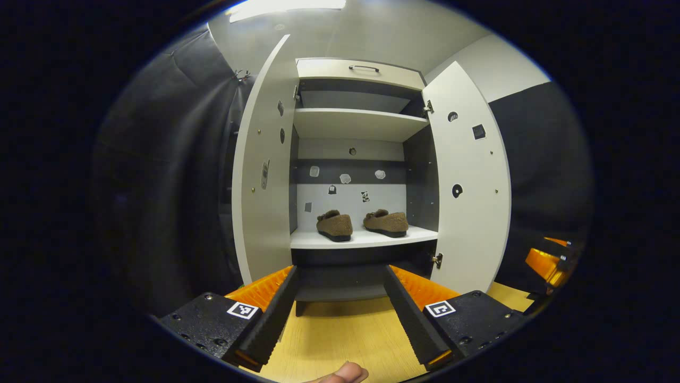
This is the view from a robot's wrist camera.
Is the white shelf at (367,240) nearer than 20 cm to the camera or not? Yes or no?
No
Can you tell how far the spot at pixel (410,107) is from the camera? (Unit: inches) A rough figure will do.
23 in
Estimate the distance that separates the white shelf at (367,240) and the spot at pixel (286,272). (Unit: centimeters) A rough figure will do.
37 cm
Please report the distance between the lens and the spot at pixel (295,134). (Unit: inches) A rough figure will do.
23 in
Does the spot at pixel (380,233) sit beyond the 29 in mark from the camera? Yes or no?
No
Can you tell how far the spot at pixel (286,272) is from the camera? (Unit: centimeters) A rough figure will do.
13 cm
